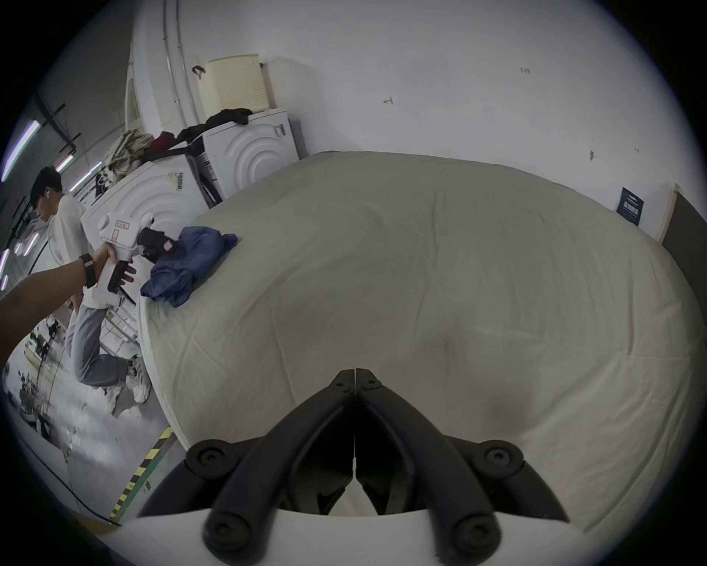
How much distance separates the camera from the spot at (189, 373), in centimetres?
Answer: about 21.1 cm
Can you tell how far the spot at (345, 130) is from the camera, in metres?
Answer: about 0.980 m
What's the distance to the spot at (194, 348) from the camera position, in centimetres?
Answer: about 23.9 cm
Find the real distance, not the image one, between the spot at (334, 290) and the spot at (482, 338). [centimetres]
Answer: about 18.9 cm
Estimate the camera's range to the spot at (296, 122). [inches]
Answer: about 42.5 in
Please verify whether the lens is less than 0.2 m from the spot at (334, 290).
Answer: nope
